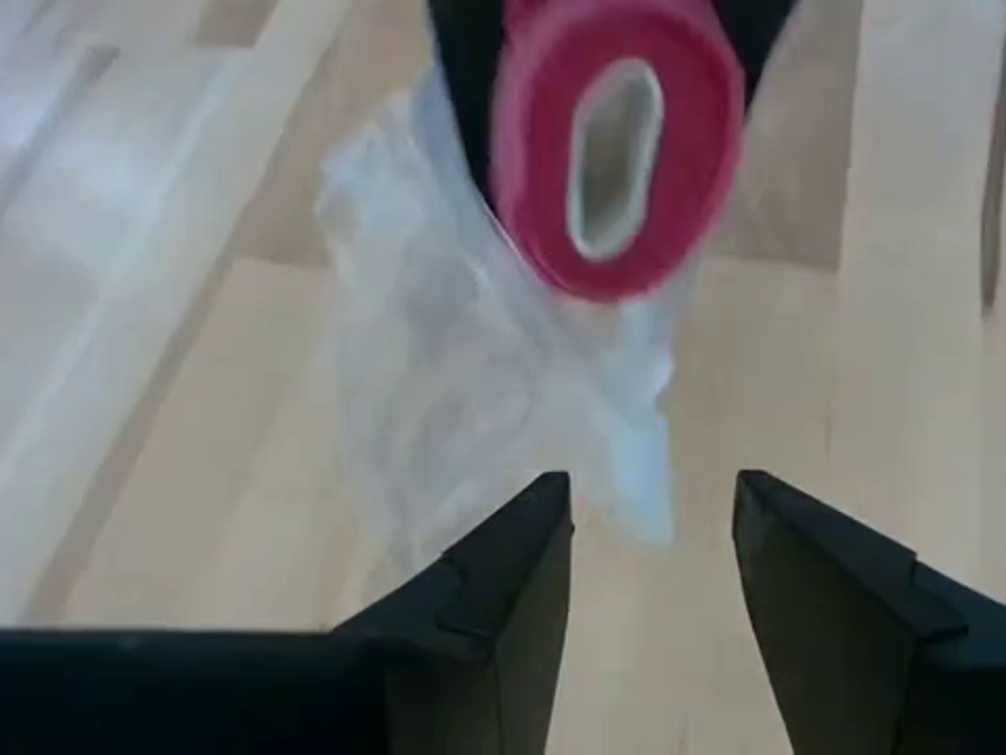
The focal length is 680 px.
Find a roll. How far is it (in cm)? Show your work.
Location: (621, 80)
Endpoints: (491, 151), (738, 151)
Size in the image = 738 − 491 = 247 px
Actual size ≈ 3.6 cm
Distance from the camera = focal length × actual size / size in the image = 680 × 3.6 / 247 = 9.9 cm
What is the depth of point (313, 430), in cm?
23.0
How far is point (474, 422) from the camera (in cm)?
22.3
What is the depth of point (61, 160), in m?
0.301
